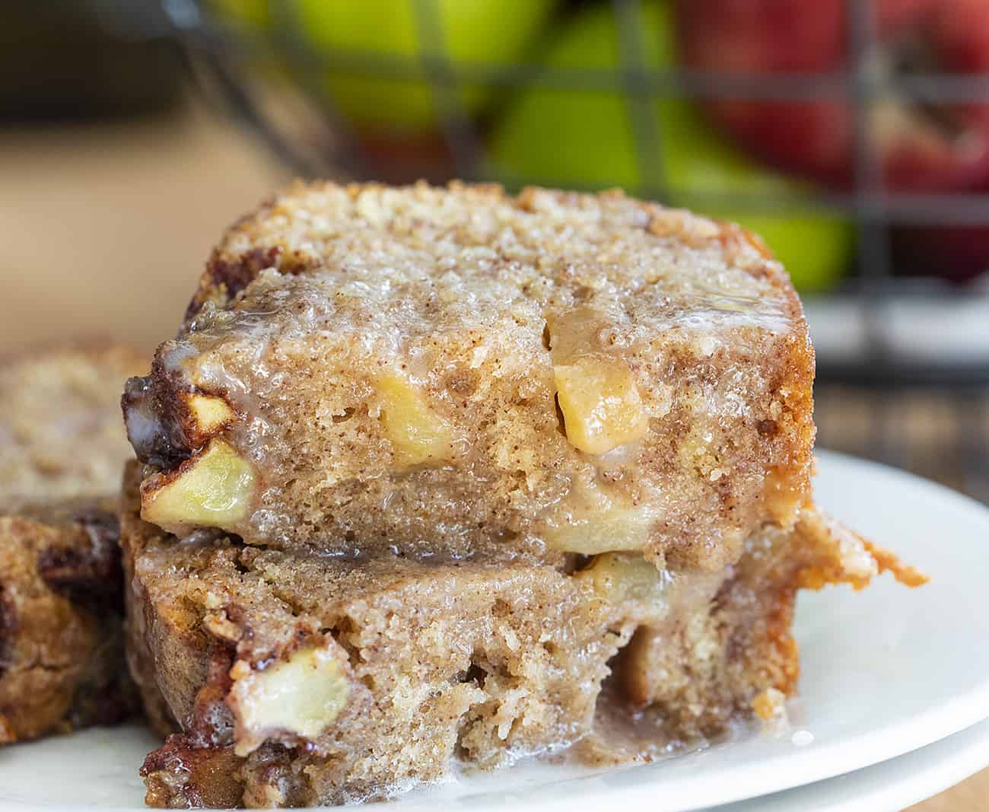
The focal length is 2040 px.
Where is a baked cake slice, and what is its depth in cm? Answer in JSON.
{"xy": [448, 659], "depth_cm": 28.4}
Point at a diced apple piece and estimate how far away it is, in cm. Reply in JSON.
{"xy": [287, 697], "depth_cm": 27.1}
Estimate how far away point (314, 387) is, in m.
0.280
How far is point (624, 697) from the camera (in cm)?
31.1
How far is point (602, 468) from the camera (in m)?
0.288
